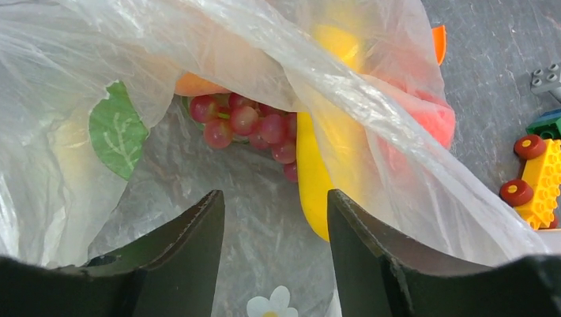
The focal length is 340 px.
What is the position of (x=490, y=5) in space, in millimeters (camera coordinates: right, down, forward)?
(258, -188, 416)

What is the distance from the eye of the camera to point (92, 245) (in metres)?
0.189

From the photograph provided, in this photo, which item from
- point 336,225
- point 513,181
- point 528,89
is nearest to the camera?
point 336,225

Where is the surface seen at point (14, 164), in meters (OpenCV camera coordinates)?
(-0.140, 0.003, 0.177)

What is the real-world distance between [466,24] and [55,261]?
0.444 meters

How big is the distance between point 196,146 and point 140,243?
0.143 m

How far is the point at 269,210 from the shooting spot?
0.795ft

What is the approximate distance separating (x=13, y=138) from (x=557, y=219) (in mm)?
493

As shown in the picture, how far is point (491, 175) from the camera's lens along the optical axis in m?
0.360

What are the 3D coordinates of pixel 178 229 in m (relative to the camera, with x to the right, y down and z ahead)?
(-0.030, 0.020, 0.098)

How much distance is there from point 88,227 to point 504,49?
47.5 centimetres

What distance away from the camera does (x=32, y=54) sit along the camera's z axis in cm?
18.7

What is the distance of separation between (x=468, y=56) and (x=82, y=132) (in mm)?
384

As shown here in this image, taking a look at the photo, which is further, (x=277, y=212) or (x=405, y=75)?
(x=277, y=212)

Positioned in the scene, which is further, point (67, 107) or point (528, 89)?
point (528, 89)

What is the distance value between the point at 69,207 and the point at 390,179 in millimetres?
171

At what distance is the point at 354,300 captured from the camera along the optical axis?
99 mm

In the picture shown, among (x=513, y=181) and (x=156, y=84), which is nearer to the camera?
(x=156, y=84)

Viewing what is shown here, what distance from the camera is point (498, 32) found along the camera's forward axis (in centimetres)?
41.4

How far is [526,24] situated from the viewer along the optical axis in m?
0.446

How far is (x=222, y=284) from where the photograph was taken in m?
0.219

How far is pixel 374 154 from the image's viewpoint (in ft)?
0.531

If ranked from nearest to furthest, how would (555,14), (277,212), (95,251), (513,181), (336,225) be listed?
(336,225)
(95,251)
(277,212)
(513,181)
(555,14)
